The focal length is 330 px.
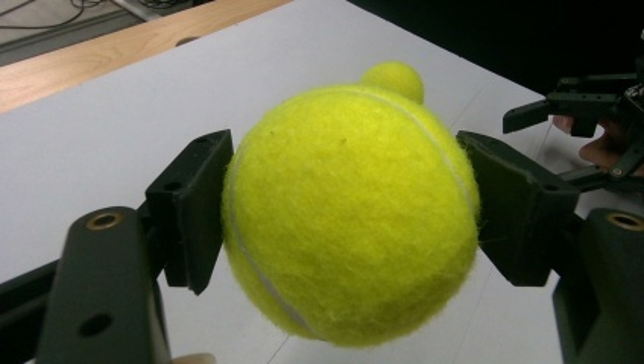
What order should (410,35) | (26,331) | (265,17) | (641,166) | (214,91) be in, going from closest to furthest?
1. (26,331)
2. (641,166)
3. (214,91)
4. (265,17)
5. (410,35)

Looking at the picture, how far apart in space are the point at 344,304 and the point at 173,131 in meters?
0.273

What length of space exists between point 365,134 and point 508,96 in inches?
17.15

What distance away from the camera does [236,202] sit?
0.083 metres

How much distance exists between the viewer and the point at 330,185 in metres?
0.073

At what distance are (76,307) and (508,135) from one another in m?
0.416

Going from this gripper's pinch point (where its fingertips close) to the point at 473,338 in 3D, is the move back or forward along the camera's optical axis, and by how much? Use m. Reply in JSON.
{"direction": "forward", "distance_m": 0.113}

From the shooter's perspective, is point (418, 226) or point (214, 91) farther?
point (214, 91)

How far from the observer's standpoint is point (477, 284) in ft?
0.813

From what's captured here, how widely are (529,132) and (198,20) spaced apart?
1.518 feet

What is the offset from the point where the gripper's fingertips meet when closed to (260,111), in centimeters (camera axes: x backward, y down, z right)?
(-22.3, -6.6, -6.6)

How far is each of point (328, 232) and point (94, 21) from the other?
2.084 metres

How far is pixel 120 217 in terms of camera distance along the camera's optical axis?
0.073 m

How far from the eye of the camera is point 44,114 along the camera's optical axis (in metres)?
0.284

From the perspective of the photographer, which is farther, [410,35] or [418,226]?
[410,35]

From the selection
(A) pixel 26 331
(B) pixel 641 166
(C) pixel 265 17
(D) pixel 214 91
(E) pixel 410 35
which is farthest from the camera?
(E) pixel 410 35

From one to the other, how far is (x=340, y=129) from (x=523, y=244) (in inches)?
2.10

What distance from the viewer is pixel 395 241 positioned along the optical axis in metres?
0.071

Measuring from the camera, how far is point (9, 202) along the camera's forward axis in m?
0.229

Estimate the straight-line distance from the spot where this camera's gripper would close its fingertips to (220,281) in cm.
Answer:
14.7

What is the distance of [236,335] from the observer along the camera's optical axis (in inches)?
7.75

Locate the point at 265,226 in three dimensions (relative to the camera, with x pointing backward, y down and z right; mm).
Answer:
(-76, 10, -13)

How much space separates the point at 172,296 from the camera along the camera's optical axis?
206mm

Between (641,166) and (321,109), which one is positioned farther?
(641,166)

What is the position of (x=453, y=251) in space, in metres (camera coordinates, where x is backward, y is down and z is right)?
(-0.075, 0.016, 0.030)

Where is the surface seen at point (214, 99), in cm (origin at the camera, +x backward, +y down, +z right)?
(-33.1, -8.3, -10.8)

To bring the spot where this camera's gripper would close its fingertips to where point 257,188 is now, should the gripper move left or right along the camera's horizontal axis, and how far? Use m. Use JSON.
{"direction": "left", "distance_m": 0.020}
